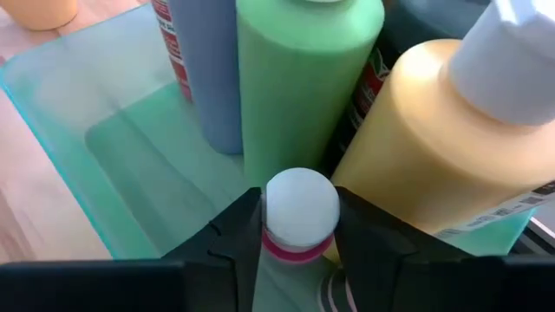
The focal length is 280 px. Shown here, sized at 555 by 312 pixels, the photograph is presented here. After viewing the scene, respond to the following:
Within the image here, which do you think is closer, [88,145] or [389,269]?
[389,269]

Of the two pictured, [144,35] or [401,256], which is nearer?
[401,256]

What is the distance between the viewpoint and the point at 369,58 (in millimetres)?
104

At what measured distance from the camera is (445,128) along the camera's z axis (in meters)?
0.06

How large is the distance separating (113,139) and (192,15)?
137 mm

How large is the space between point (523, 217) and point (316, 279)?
10.8 centimetres

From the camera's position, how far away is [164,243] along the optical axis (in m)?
0.17

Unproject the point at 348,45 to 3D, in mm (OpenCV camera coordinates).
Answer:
(20, -30, 77)

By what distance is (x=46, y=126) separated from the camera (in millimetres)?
207

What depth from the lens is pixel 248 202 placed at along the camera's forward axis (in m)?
0.09

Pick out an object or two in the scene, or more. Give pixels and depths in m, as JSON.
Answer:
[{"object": "green tray", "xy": [83, 164], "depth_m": 0.195}, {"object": "small pink paint bottle", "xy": [299, 216], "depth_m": 0.090}]

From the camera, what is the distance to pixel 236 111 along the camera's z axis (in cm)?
16.4

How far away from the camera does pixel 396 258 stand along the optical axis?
6.1 cm

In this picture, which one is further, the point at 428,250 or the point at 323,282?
the point at 323,282

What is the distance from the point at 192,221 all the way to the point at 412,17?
0.16 meters

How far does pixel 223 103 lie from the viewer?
0.16m

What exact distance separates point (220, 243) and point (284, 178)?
0.124 ft

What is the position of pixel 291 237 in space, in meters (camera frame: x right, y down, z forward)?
(0.005, 0.026, 0.087)
